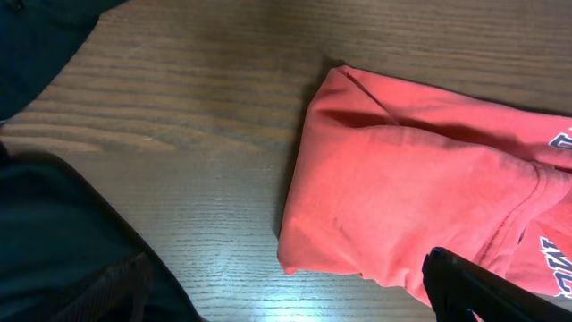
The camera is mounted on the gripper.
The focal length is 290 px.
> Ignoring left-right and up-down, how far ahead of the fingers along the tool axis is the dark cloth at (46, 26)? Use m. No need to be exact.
0.18 m.
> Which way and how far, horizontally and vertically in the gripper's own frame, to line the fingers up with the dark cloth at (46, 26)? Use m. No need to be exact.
The gripper should go 0.19 m to the left and 0.07 m up.
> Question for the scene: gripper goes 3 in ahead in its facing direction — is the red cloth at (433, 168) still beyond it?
Yes
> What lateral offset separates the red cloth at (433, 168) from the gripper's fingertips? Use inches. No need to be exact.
That's 5 in to the right.
